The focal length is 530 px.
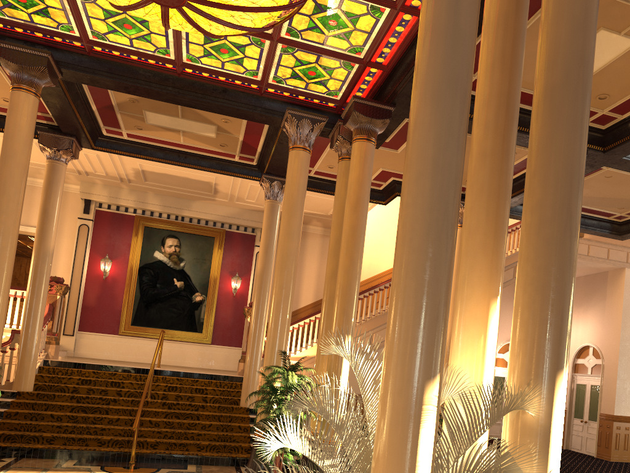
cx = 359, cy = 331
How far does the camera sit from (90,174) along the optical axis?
45.9ft

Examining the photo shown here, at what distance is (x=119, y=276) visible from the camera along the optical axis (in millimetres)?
15171

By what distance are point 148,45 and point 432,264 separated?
6750mm

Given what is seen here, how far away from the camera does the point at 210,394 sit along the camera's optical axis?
455 inches

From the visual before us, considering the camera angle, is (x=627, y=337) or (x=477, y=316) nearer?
(x=477, y=316)

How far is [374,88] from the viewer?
798 centimetres

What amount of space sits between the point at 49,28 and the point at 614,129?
27.7 ft

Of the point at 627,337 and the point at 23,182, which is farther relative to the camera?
the point at 627,337

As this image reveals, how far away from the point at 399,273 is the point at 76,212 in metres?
15.0

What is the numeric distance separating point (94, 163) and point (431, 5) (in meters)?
12.3

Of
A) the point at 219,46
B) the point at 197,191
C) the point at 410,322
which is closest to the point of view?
the point at 410,322

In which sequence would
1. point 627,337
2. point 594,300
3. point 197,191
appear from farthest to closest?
point 594,300
point 627,337
point 197,191

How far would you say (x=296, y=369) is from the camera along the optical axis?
7671 mm

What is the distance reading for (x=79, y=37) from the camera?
746 centimetres

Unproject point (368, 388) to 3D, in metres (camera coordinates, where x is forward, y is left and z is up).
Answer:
(3.44, -0.08, -0.36)

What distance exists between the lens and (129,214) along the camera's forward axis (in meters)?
15.3

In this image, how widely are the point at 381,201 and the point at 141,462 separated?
767cm

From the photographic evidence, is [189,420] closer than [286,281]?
No

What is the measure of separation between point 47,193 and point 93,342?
222 inches

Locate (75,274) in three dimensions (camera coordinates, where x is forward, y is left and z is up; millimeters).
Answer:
(14752, 7776, 1568)

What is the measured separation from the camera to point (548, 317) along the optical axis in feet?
10.4

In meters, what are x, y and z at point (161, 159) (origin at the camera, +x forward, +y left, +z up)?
(11.34, 4.20, 3.64)

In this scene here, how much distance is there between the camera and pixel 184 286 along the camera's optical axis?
15660 mm
